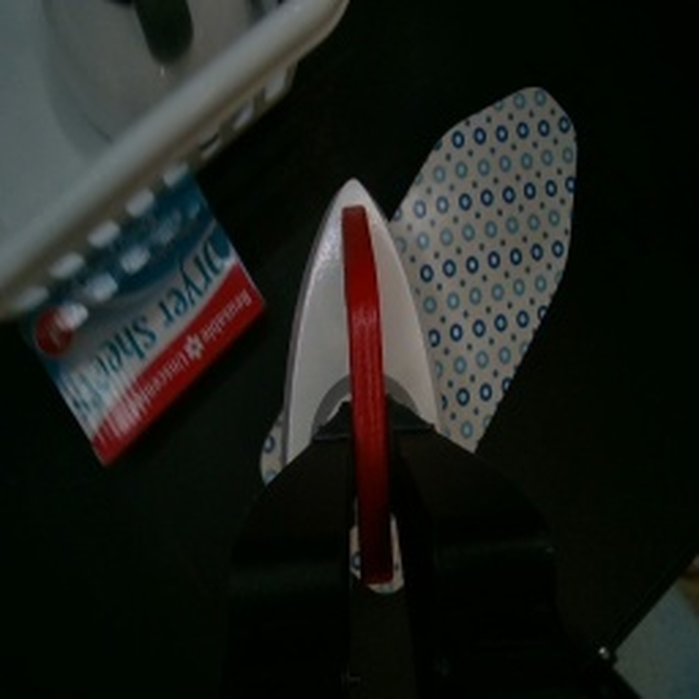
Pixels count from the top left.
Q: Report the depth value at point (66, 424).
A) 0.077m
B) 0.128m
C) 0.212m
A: C
